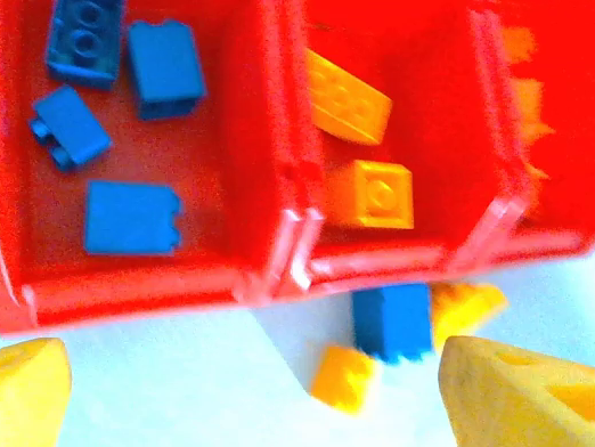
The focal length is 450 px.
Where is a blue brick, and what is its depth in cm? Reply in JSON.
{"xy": [131, 217], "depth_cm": 20.2}
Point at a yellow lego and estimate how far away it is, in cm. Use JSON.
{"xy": [351, 111], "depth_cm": 26.7}
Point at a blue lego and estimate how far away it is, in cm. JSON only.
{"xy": [82, 49], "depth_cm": 22.6}
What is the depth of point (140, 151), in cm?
24.2
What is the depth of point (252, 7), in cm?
20.4
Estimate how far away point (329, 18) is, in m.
0.28
